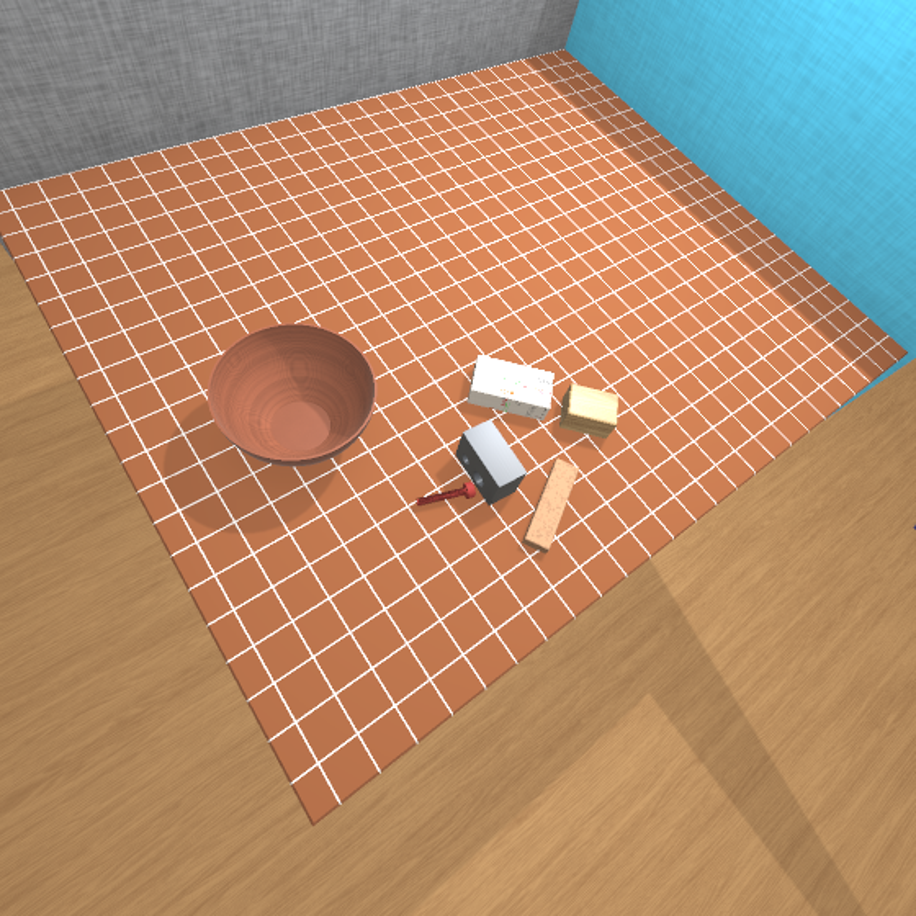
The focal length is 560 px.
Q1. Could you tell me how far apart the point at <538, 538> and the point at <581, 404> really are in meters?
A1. 0.149

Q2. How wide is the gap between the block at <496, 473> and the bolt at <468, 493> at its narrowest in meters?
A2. 0.005

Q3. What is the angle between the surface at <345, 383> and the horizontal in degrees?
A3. 54

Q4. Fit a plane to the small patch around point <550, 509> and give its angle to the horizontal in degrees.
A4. 0

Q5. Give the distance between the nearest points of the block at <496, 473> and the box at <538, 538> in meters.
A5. 0.024

